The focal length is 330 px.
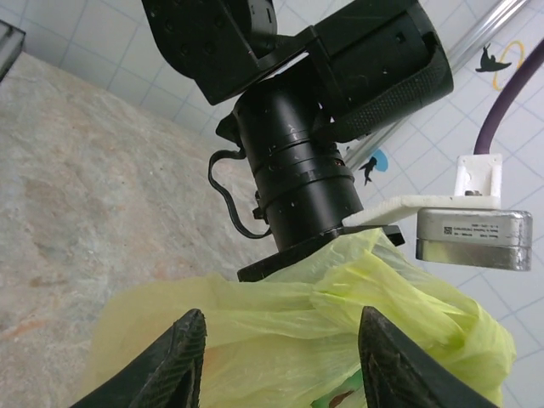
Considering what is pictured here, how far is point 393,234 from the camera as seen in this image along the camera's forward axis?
17.6 centimetres

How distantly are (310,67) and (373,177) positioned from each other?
2.335ft

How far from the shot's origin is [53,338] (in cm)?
27.4

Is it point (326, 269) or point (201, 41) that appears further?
point (201, 41)

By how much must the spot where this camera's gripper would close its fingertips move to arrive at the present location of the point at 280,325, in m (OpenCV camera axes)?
(0.000, 0.016, 0.044)

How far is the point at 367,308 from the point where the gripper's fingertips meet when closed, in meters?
0.024

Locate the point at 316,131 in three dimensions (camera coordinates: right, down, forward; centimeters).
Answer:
(2.4, -4.2, 19.1)

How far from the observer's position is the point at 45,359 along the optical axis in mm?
261

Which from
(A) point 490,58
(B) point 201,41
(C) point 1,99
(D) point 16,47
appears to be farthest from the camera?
(A) point 490,58

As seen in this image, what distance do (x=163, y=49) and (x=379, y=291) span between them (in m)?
0.162

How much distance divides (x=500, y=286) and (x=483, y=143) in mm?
535

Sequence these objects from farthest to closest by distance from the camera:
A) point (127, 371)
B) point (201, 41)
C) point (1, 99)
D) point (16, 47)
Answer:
point (16, 47)
point (1, 99)
point (201, 41)
point (127, 371)

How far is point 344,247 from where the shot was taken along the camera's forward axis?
0.138 m

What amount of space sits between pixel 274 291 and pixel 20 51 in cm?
59.9

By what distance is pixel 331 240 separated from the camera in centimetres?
14.9

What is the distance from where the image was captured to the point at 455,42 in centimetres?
74.9

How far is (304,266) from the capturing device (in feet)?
0.480

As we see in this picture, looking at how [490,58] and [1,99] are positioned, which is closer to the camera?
[1,99]

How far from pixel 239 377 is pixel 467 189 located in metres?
0.140

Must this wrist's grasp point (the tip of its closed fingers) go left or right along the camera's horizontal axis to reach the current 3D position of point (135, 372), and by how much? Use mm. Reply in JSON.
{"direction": "left", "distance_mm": 28}

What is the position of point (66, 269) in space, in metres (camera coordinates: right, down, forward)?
(-0.203, 0.063, 0.321)

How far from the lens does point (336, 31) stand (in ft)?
0.573

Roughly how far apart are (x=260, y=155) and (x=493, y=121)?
124mm

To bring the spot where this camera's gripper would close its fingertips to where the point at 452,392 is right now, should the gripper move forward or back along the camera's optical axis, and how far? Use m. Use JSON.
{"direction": "back", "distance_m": 0.041}

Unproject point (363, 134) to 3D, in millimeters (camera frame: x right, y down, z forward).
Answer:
(50, -40, 190)

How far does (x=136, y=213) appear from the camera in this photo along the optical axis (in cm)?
42.8

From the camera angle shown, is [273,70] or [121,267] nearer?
[273,70]
